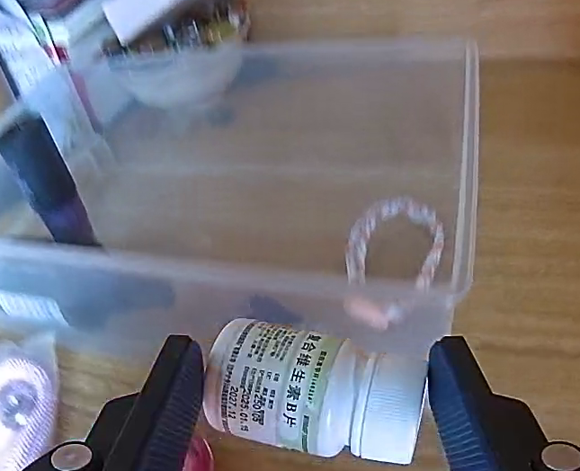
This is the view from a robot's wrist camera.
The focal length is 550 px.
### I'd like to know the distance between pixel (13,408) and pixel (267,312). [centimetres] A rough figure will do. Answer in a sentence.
Between pixel (13,408) and pixel (267,312), the distance is 12 cm.

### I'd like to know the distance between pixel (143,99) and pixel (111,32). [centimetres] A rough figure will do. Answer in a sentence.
Between pixel (143,99) and pixel (111,32), the distance is 6 cm.

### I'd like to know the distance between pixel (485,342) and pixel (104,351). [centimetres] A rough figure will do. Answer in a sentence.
Between pixel (485,342) and pixel (104,351), the distance is 17 cm.

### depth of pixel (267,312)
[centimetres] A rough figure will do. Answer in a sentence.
Looking through the camera, pixel (267,312) is about 18 cm away.

